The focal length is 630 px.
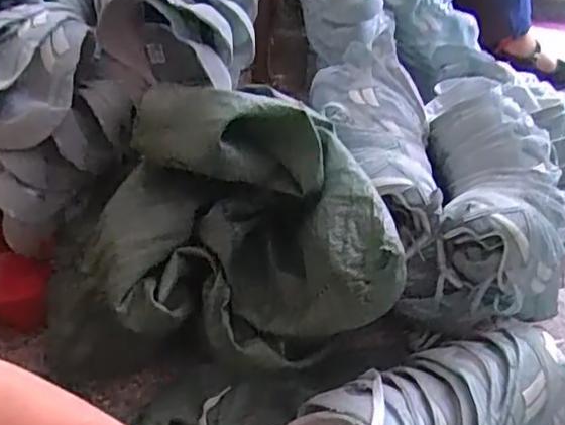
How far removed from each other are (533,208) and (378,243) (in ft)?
0.796

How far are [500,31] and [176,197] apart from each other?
102.8 cm

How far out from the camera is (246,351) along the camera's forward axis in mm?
835

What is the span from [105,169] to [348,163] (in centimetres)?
37.8

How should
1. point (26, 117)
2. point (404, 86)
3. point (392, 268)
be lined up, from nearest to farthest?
point (392, 268)
point (26, 117)
point (404, 86)

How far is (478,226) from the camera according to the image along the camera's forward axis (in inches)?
31.52

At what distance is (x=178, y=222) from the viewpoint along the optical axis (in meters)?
0.824

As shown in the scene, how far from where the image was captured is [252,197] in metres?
0.822

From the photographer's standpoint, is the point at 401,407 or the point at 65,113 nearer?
the point at 401,407

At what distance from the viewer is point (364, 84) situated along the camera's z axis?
1.024 m

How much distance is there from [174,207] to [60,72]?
265mm

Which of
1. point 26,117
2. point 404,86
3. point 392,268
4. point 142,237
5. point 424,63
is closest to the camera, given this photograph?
point 392,268

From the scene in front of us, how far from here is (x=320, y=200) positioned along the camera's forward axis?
2.667 feet

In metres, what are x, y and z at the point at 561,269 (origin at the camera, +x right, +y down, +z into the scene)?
(0.379, 0.077, 0.845)

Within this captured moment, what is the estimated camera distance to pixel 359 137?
0.929 m

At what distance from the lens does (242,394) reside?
2.779 ft

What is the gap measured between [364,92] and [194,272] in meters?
0.406

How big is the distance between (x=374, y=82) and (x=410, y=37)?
0.430m

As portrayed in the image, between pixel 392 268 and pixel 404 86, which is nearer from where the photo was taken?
pixel 392 268

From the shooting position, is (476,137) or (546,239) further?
(476,137)

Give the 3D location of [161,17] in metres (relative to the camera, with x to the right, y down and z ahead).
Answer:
(-0.181, -0.293, 0.943)

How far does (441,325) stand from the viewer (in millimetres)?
933

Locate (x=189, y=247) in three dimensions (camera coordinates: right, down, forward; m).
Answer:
(-0.123, 0.047, 0.830)
